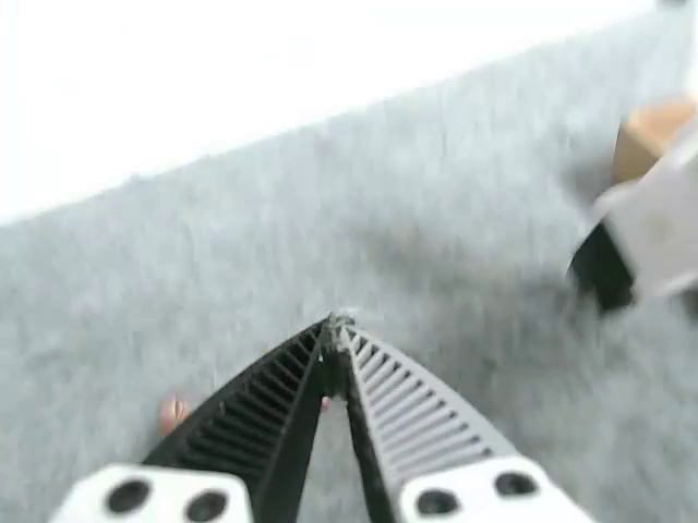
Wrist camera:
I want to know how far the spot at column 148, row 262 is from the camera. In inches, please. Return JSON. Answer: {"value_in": 13.5}
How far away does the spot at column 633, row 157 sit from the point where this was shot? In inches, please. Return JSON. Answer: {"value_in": 12.3}
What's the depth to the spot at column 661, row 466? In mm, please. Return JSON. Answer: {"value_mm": 195}
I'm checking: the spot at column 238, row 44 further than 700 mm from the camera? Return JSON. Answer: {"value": false}
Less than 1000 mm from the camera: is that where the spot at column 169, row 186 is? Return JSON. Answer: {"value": true}
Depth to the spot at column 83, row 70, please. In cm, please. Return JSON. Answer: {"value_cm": 36.7}
